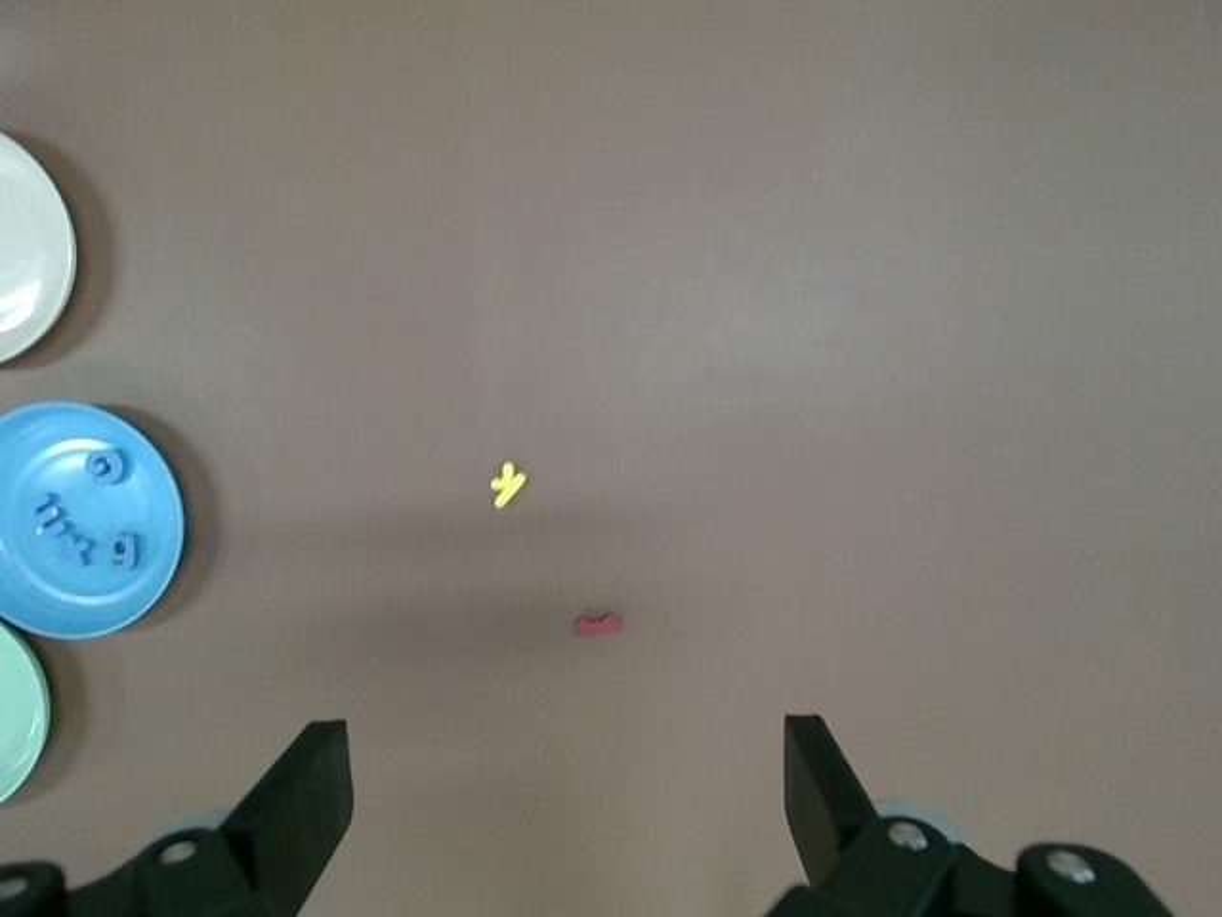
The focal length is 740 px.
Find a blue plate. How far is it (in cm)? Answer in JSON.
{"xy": [90, 501], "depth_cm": 62.7}
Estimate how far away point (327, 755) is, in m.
0.137
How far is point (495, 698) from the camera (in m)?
0.637
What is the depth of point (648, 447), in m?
0.615
